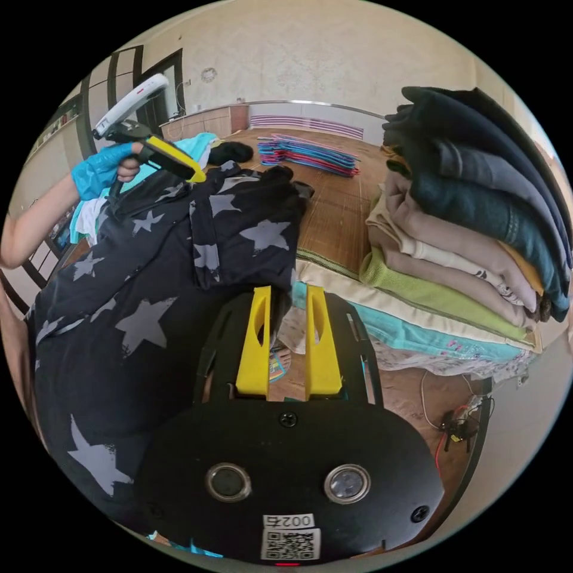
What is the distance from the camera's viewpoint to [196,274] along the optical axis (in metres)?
0.200

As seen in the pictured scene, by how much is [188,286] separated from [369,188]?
551mm

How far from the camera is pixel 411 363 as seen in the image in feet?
1.084

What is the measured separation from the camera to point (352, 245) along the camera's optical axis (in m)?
0.278

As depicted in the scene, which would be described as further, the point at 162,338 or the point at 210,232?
the point at 210,232

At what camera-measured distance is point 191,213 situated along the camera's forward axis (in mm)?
253

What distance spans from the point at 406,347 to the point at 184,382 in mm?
341

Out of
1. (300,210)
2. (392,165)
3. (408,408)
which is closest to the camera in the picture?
(392,165)

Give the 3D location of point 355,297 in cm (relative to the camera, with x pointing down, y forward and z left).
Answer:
(1.2, 22.8, -9.7)

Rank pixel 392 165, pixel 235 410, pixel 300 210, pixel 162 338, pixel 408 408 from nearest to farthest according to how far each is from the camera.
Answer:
1. pixel 235 410
2. pixel 162 338
3. pixel 392 165
4. pixel 300 210
5. pixel 408 408

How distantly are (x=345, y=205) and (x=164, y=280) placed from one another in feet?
1.287

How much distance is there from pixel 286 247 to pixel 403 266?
0.162 metres

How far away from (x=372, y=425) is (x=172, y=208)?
0.421m

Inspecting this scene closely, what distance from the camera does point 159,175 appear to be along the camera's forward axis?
0.316 m

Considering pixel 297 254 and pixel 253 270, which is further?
pixel 297 254

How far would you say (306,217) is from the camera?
0.998ft

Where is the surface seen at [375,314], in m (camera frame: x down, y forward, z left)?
(0.038, 0.229, -0.132)

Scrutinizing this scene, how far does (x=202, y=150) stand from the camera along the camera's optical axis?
441 millimetres

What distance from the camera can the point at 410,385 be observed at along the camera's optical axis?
61.5cm

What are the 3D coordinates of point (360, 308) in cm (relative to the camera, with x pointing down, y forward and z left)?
(2.9, 22.9, -10.5)

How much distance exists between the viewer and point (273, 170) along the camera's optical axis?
37.2 centimetres

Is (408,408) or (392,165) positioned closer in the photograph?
(392,165)

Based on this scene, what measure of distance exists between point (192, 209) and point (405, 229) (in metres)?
0.344
